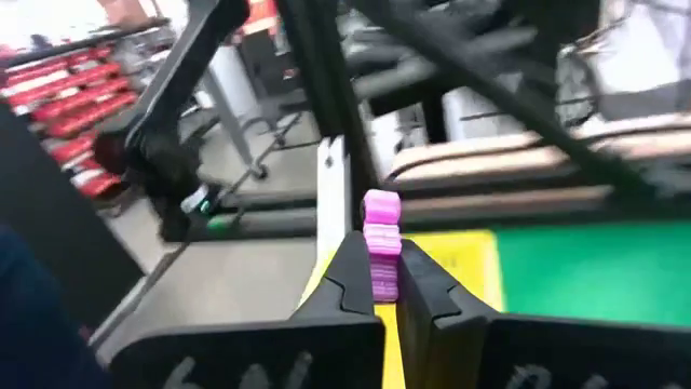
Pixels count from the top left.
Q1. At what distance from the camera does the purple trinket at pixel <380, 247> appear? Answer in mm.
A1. ~99 millimetres

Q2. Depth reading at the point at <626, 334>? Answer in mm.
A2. ~36 millimetres

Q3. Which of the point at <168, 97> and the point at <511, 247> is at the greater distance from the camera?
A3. The point at <168, 97>

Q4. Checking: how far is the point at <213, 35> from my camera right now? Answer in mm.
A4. ~446 millimetres

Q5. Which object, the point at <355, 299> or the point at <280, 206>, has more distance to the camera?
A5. The point at <280, 206>

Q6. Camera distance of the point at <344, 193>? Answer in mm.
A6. ~278 millimetres

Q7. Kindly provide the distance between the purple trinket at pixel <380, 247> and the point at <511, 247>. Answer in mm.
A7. ~216 millimetres

